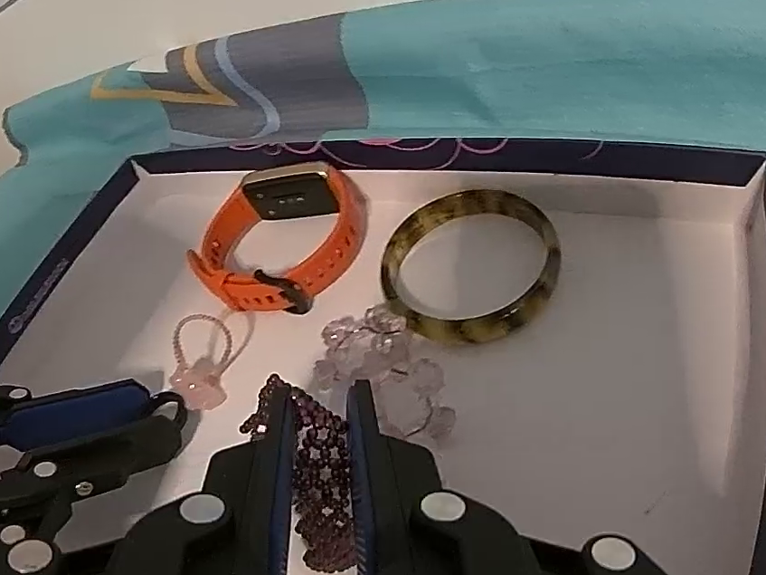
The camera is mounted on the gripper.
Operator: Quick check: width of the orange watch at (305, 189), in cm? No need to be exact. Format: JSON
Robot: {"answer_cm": 7}
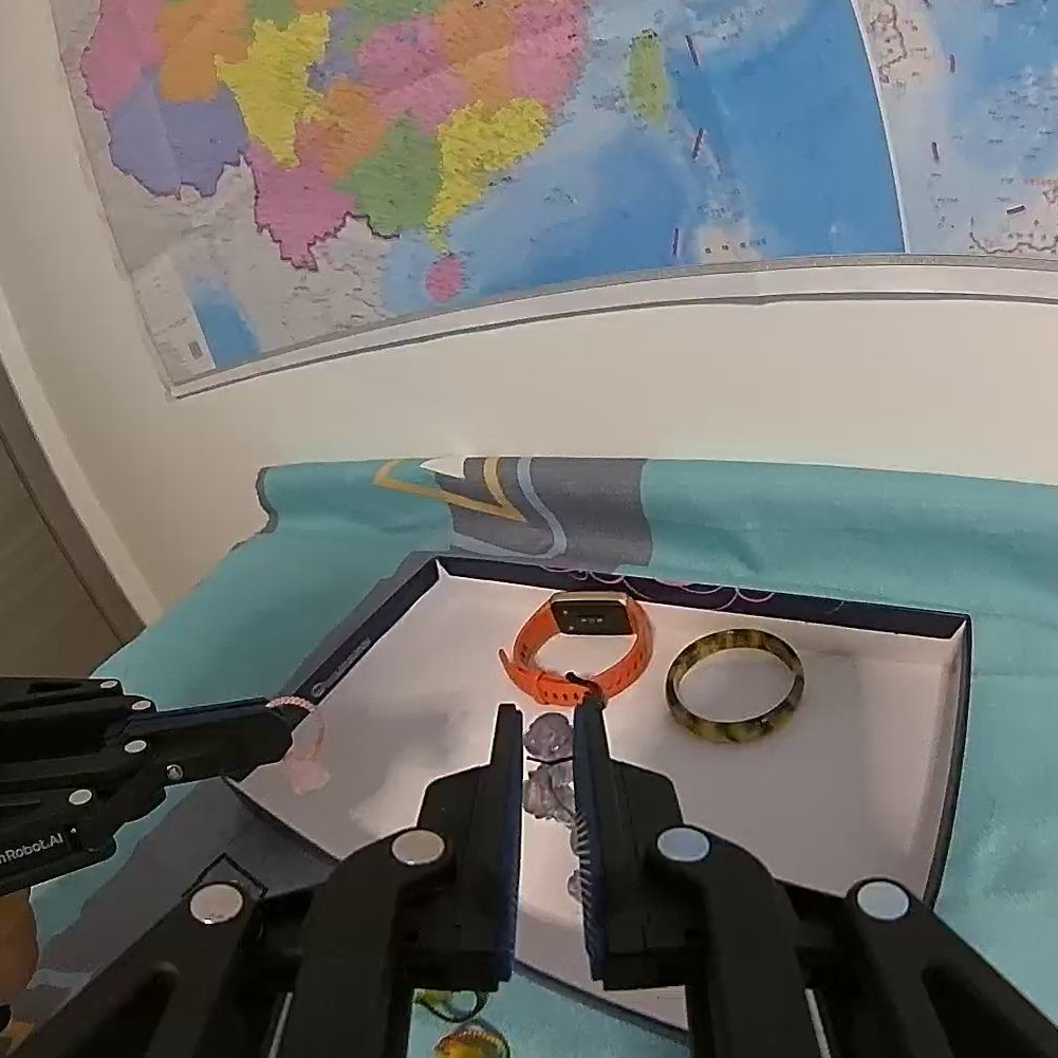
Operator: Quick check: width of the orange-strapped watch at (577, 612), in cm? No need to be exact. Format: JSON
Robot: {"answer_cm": 7}
